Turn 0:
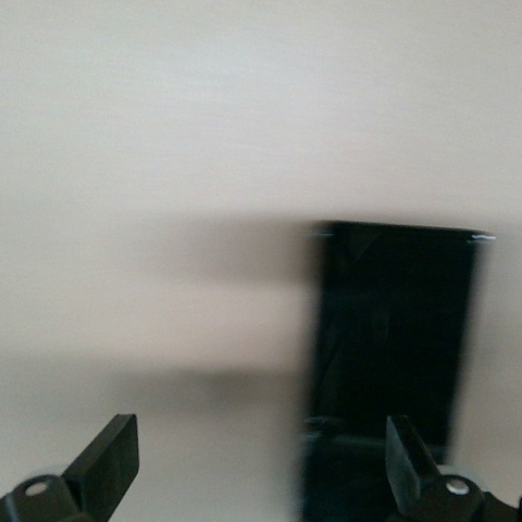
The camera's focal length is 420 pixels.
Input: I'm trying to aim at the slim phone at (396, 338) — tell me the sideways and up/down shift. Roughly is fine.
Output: right by 6 cm / up by 3 cm
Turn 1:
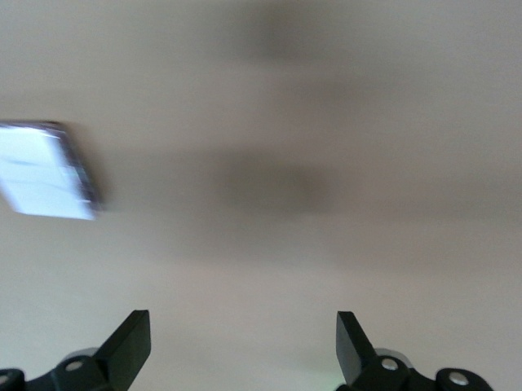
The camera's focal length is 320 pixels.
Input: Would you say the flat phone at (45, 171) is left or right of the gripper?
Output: left
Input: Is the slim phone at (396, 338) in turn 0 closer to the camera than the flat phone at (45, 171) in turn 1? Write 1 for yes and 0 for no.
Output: 1
